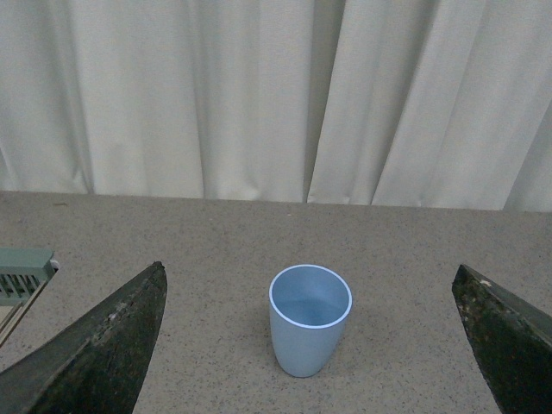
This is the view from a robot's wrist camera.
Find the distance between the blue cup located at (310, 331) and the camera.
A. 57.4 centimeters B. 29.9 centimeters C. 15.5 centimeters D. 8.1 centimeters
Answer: B
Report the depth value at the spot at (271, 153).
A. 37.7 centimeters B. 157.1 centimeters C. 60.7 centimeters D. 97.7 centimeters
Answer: C
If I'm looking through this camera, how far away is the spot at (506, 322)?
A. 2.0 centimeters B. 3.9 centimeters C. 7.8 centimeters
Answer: C
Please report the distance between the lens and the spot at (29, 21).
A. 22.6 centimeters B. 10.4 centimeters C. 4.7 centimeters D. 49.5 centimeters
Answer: D
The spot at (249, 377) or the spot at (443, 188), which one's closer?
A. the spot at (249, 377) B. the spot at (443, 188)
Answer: A
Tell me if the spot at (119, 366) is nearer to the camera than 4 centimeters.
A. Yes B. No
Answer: B
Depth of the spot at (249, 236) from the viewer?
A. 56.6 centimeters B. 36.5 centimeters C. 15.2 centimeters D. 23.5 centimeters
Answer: A
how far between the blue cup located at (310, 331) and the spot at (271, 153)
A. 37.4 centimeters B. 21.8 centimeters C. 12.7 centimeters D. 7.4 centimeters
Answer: A
